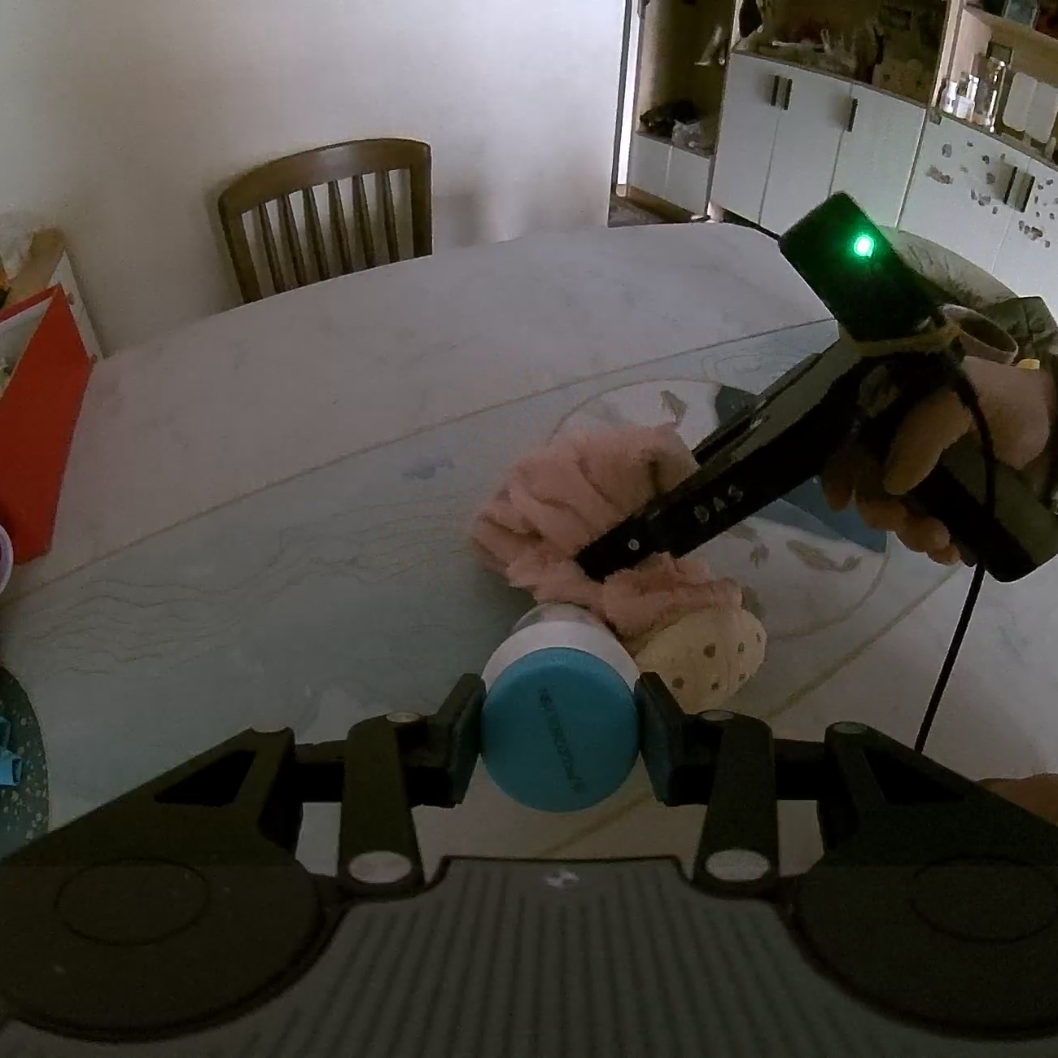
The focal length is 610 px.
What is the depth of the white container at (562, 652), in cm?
13.9
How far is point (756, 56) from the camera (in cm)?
195.9
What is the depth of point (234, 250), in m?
0.94
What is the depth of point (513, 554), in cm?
31.1
